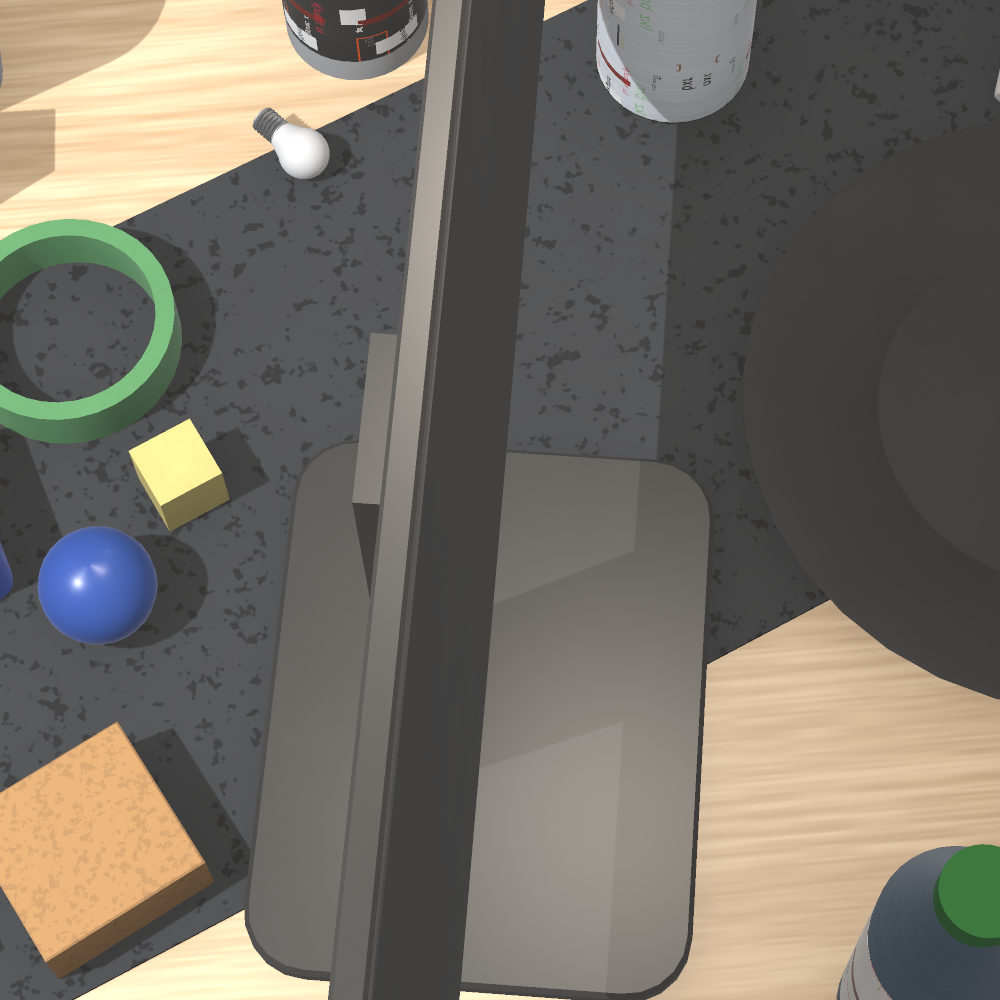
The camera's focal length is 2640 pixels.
Input: camera to the spot at pixel column 840, row 395 distance pls
Answer in millimetres.
Output: 1077 mm
Input: Check if the ball at column 97, row 585 is closer to camera than the spot at pixel column 370, row 551. (Y/N)
Output: N
Input: If you stretched a string from the ball at column 97, row 585 straight to the bulb at column 293, row 144, how long would it be, in millimetres?
Output: 218 mm
Input: Is it more than 2000 mm from the camera to the box at column 93, row 851? (Y/N)
Output: N
Input: Checking: how far is the bulb at column 293, row 144 from my camera right now, in millimetres?
Output: 1113 mm
